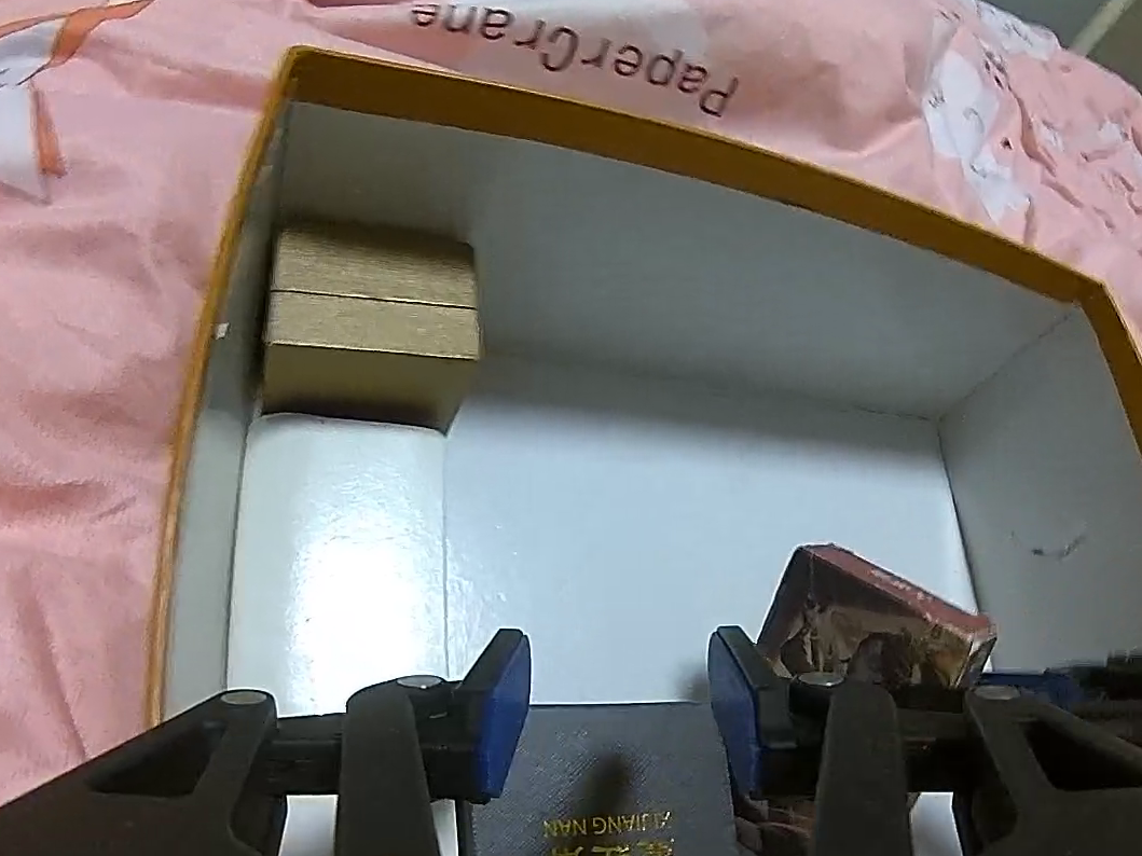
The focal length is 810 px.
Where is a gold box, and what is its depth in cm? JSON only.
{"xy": [375, 312], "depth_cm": 20.4}
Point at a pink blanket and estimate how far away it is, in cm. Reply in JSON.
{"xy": [16, 69], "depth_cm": 19.6}
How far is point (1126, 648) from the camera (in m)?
0.249
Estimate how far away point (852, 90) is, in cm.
41.1
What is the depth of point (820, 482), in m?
0.317
